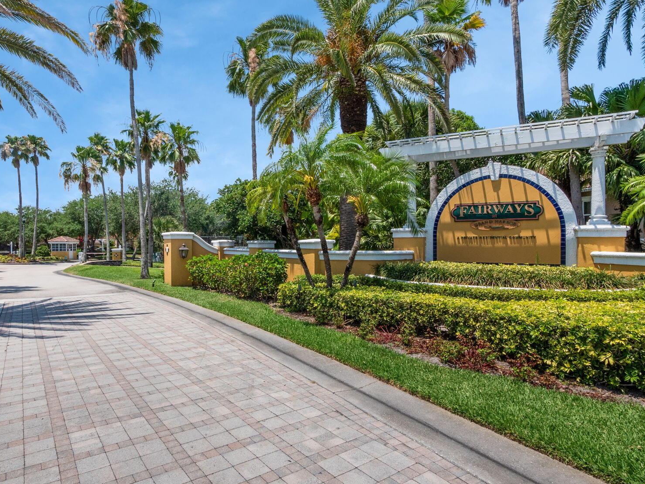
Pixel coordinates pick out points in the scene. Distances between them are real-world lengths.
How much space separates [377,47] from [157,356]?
10.6m

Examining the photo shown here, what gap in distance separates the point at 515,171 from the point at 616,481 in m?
12.3

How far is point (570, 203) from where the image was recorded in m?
13.3

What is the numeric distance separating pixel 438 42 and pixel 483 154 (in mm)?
10227

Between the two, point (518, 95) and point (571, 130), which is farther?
point (518, 95)

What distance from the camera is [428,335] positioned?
7.53 meters

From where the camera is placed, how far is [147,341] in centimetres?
770

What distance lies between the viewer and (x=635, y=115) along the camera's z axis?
49.5 ft

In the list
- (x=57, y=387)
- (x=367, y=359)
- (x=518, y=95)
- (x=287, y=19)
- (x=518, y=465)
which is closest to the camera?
(x=518, y=465)

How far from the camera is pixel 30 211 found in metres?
57.1

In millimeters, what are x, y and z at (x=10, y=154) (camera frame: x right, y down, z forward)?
(-34980, -9798, 42303)

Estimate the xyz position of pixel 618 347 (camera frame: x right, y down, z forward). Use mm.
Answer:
(3563, 1274, 5300)

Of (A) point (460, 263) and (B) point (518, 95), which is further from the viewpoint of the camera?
(B) point (518, 95)

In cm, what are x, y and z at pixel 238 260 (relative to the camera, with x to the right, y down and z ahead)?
(-277, 59, 1297)

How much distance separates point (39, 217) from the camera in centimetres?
5705

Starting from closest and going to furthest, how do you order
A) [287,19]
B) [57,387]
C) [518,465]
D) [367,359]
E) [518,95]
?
[518,465]
[57,387]
[367,359]
[287,19]
[518,95]

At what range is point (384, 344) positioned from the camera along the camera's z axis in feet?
24.3

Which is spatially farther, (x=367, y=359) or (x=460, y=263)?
(x=460, y=263)

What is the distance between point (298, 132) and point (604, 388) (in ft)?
27.7

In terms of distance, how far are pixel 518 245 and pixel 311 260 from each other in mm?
6880

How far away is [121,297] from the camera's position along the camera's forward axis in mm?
13395

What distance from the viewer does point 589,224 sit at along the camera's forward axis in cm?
1331

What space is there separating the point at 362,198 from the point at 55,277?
805 inches
